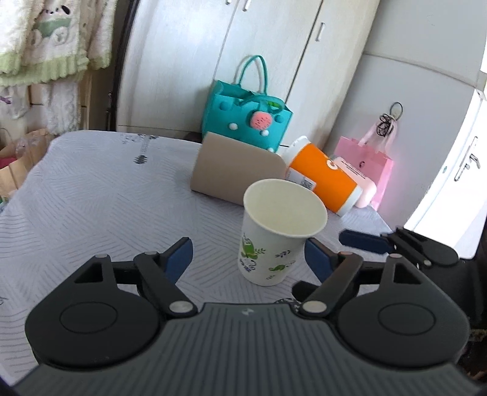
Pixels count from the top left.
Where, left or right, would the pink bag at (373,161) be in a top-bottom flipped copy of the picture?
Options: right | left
right

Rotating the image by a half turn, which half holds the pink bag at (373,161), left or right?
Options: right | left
left

